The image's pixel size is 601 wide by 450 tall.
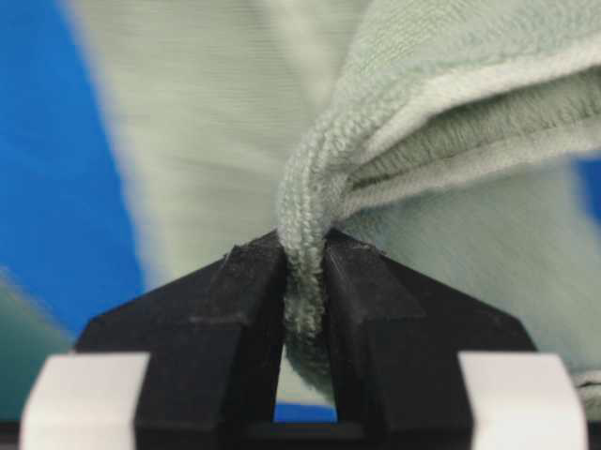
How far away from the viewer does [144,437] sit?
0.238 ft

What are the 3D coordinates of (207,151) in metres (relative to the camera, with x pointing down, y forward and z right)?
(-0.033, 0.285, -0.040)

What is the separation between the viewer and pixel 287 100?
0.259 metres

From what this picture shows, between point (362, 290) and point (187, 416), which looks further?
point (362, 290)

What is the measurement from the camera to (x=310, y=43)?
0.245 m

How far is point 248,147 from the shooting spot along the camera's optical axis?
10.83 inches

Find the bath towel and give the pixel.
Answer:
(441, 122)

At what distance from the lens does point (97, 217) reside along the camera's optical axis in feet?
1.295

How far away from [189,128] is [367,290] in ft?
0.643

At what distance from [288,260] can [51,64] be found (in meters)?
0.296

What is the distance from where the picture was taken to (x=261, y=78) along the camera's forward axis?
0.260m

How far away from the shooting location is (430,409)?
7.5cm

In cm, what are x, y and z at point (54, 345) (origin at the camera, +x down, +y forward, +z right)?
(9.8, 46.9, -18.5)

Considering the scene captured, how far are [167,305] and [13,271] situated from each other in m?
0.416

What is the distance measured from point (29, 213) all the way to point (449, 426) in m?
0.415

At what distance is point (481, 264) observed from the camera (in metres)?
0.245

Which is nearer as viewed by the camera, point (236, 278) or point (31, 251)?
point (236, 278)

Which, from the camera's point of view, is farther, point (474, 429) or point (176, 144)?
point (176, 144)
